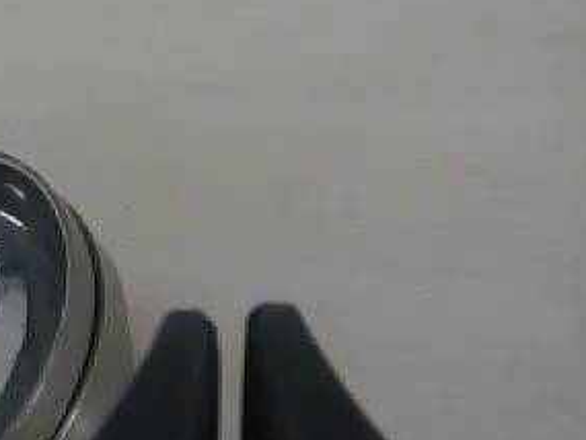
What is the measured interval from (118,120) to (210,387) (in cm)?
35.5

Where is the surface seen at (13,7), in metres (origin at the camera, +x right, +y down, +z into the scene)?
(-0.148, -0.112, 0.522)

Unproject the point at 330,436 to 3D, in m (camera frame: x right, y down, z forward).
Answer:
(0.003, 0.018, 0.090)

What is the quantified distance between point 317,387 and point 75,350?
200 mm

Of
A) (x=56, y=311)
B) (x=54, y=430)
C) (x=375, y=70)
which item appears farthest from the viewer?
(x=375, y=70)

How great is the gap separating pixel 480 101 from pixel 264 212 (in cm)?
9.2

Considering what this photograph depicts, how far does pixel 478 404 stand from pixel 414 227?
0.07 m

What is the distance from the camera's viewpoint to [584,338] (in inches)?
12.56

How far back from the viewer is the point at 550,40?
392 mm

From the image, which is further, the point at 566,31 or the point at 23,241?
the point at 566,31

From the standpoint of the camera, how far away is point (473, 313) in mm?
335

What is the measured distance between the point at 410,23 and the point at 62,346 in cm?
21.3

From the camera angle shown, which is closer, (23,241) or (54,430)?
(54,430)

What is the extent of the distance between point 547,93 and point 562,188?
0.04 meters

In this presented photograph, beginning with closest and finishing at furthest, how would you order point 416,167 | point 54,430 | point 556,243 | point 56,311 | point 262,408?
point 262,408 → point 54,430 → point 56,311 → point 556,243 → point 416,167

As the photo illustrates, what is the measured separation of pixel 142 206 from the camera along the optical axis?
409 millimetres

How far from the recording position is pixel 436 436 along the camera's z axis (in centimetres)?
31.6

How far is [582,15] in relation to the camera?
15.54 inches

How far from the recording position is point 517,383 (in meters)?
0.32

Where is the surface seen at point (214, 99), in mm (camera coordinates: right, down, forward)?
(-34, -52, 432)

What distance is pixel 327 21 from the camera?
0.44 metres

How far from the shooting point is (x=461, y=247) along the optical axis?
1.150 feet
